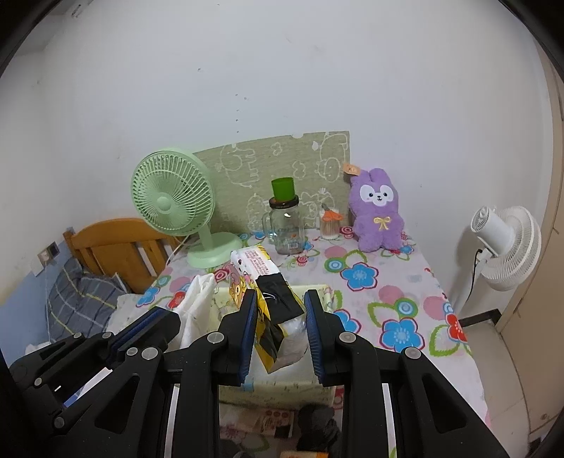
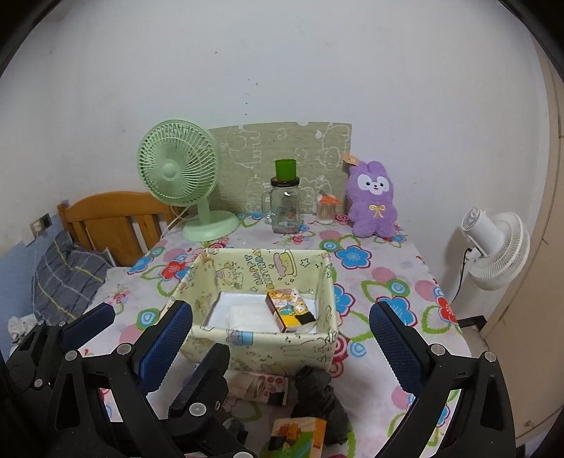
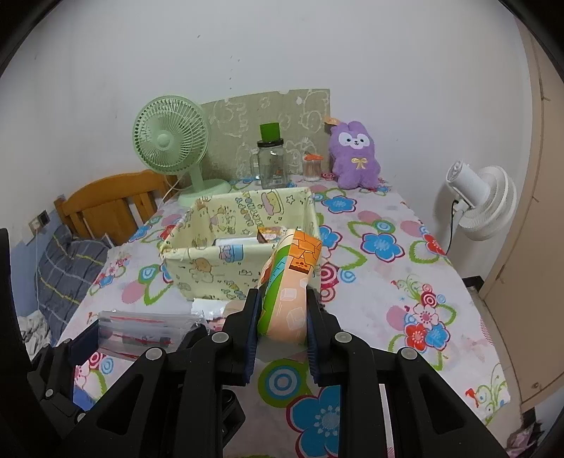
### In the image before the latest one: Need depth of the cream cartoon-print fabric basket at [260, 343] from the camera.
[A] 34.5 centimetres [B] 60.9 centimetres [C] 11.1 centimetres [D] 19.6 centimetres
D

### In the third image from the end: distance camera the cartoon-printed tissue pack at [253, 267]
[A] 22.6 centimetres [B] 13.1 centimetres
B

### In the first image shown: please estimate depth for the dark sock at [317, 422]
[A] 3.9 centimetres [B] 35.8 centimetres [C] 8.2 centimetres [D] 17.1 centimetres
D

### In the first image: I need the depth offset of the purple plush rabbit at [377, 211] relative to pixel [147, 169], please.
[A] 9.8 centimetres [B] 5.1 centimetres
A

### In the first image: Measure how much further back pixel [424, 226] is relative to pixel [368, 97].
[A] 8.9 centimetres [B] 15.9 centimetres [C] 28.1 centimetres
B

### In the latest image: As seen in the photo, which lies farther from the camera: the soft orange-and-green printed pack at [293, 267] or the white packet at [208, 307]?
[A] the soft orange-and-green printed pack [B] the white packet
B

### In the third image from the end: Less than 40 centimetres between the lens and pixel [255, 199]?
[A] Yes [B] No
B

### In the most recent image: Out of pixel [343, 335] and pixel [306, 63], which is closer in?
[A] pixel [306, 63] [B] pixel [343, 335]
B

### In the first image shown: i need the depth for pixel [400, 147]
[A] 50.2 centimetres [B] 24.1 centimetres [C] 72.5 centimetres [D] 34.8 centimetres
A

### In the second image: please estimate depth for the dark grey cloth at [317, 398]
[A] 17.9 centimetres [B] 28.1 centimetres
A

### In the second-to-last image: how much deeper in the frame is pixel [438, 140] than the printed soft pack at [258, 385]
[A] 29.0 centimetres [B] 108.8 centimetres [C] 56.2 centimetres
A

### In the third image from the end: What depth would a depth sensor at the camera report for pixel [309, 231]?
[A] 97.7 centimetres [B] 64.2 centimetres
B

